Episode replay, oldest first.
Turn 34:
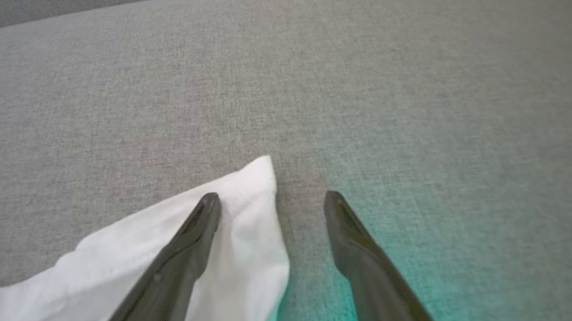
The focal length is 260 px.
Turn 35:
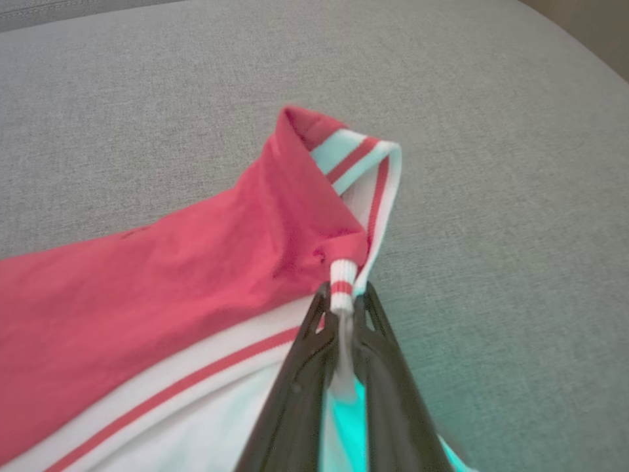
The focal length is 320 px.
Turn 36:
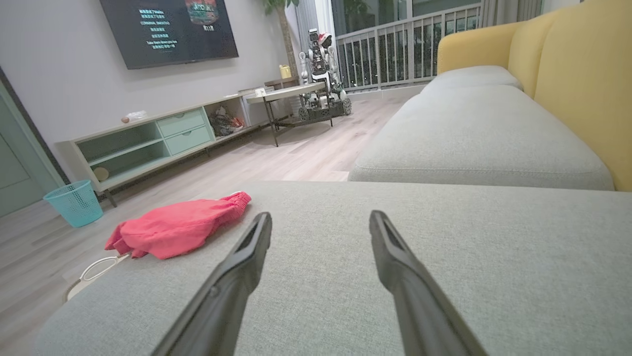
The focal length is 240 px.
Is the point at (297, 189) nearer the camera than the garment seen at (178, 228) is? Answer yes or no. no
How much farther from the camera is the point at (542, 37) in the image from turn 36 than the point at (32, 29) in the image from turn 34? 98.3 cm
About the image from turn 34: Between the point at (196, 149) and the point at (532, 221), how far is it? ~13.4 cm
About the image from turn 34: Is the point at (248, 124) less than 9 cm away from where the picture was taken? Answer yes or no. no
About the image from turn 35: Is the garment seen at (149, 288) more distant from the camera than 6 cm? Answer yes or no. yes
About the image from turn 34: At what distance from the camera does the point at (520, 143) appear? ~11.4 cm
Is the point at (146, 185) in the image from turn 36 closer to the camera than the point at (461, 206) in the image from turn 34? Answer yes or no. no
